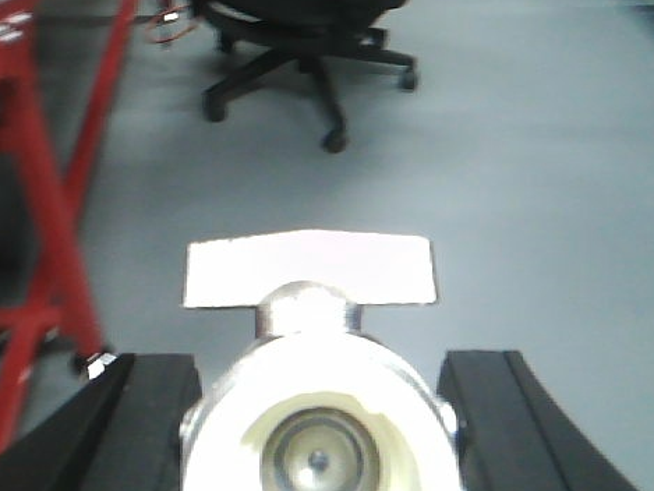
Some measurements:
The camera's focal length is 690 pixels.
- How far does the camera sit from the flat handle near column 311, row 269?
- 133 millimeters.
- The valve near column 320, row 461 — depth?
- 108 millimeters.
